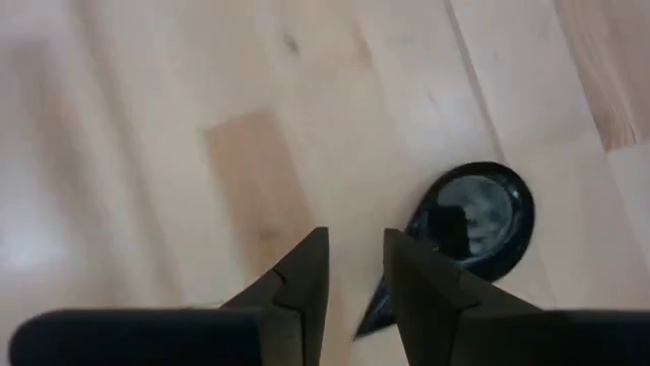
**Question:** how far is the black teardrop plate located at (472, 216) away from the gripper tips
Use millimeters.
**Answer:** 68

